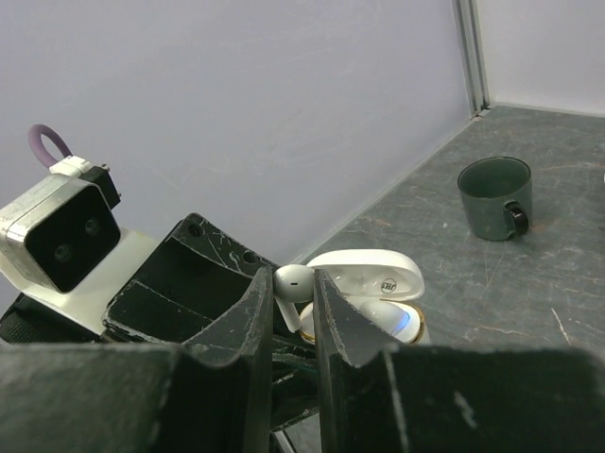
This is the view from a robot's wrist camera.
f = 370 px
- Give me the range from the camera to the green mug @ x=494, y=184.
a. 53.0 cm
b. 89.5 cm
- a
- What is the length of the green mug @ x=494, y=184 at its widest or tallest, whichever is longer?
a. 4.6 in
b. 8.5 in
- a
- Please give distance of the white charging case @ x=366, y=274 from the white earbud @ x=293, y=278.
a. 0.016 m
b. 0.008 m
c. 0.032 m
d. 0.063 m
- c
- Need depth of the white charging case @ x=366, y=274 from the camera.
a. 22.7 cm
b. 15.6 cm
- b
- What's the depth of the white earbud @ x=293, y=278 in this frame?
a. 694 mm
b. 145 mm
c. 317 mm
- b
